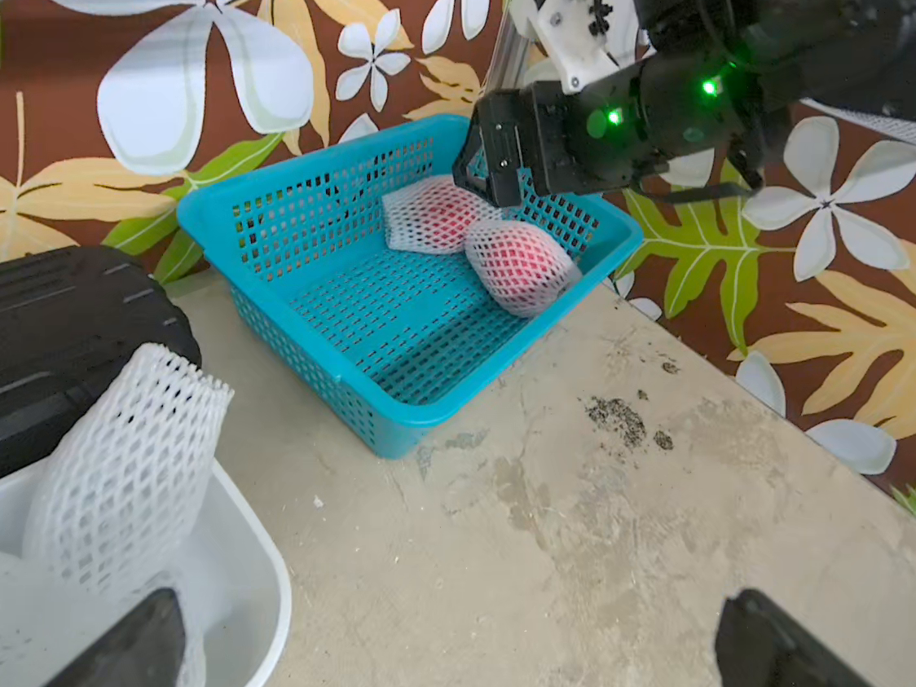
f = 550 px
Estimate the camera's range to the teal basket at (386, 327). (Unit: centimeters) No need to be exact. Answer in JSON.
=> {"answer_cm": 51}
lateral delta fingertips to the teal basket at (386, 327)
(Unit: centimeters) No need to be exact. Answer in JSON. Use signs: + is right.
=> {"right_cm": -6}
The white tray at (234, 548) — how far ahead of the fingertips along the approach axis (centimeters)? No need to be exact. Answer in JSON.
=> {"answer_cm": 16}
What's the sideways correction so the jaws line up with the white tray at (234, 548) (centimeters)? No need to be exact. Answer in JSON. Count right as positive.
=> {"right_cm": -13}
